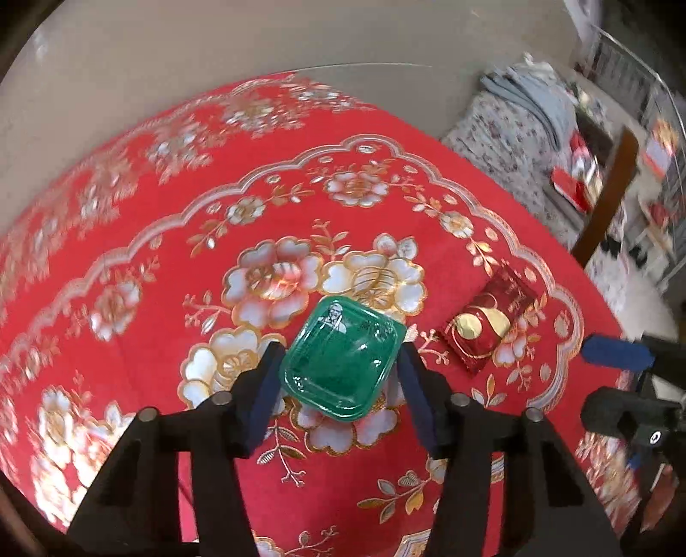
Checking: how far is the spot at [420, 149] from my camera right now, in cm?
The z-distance from the camera to the spot at [420, 149] is 23.3cm.
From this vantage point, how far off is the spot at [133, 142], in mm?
Relative to the camera, the spot at [133, 142] sits at a depth of 236mm.
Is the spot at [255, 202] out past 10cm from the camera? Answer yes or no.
Yes.
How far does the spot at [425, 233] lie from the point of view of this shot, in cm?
The z-distance from the camera to the spot at [425, 233] is 17.2cm.
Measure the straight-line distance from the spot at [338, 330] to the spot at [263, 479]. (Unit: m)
Going straight from the spot at [338, 330] to the spot at [263, 479] covers 0.080m.
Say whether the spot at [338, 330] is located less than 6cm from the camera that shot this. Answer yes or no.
No.
